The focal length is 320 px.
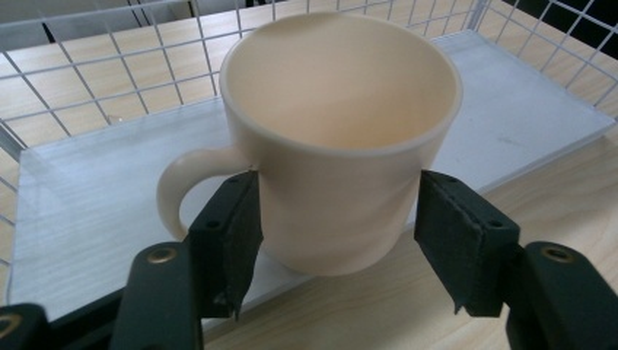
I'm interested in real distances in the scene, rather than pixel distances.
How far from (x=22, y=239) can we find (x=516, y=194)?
11.58 inches

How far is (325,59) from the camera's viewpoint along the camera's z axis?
0.165 metres

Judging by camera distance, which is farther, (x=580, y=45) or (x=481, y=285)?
(x=580, y=45)

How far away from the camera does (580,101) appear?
0.253 m

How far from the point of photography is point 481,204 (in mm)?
79

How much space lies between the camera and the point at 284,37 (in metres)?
0.150

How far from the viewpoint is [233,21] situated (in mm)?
338

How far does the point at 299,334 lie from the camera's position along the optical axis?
155mm

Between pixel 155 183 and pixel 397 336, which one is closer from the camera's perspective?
pixel 397 336

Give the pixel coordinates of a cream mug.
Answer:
(343,146)

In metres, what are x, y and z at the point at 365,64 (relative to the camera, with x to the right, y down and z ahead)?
(0.029, -0.057, 0.164)

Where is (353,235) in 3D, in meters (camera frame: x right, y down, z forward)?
(0.018, 0.025, 0.132)

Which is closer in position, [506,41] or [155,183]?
[155,183]

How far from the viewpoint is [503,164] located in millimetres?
207

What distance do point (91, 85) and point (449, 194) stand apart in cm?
29.7

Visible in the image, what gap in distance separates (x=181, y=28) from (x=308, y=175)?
30.8cm

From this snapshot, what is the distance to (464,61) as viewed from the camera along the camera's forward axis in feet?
0.925

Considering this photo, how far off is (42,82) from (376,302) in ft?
1.023
